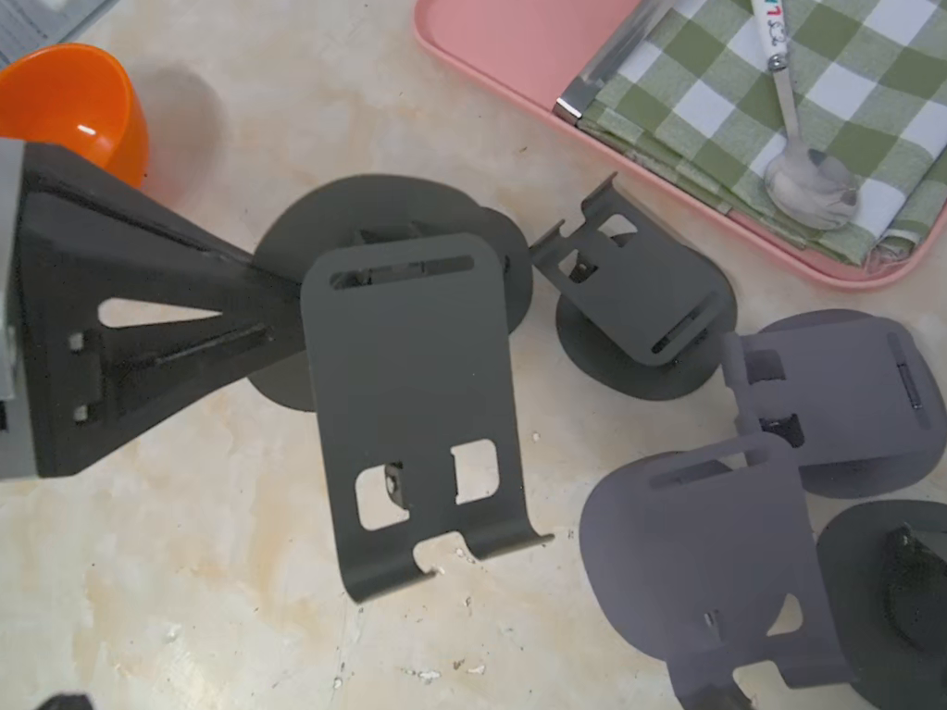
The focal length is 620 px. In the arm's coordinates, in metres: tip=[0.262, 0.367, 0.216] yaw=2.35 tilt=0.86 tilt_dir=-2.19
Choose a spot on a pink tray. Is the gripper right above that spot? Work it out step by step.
Pink tray: at (528, 0)
Spot straight below the gripper: (482, 650)
Error right in the image ~ 0.042 m
Error up in the image ~ 0.349 m
Image right, in the arm's axes = (cos(yaw), sin(yaw)) = (cos(2.35), sin(2.35)) = (-0.703, 0.711)
Image up, in the arm's axes = (-sin(yaw), cos(yaw)) = (-0.711, -0.703)
Move = error right * image right + error up * image up = 0.042 * (-0.703, 0.711) + 0.349 * (-0.711, -0.703) = (-0.278, -0.215) m
Goal = tip + move = (0.262, 0.367) + (-0.278, -0.215) = (-0.016, 0.152) m
Length of the move = sqrt((-0.278)**2 + (-0.215)**2) = 0.351 m
Lined up (within 0.02 m)? 0.351 >= 0.02, so no
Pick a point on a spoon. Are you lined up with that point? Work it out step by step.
Spoon: at (811, 185)
Spot straight below the gripper: (482, 650)
Error right in the image ~ 0.165 m
Error up in the image ~ 0.193 m
Image right, in the arm's axes = (cos(yaw), sin(yaw)) = (cos(2.35), sin(2.35)) = (-0.703, 0.711)
Image up, in the arm's axes = (-sin(yaw), cos(yaw)) = (-0.711, -0.703)
Move = error right * image right + error up * image up = 0.165 * (-0.703, 0.711) + 0.193 * (-0.711, -0.703) = (-0.253, -0.018) m
Goal = tip + move = (0.262, 0.367) + (-0.253, -0.018) = (0.009, 0.349) m
Length of the move = sqrt((-0.253)**2 + (-0.018)**2) = 0.254 m
Lined up (within 0.02 m)? 0.254 >= 0.02, so no
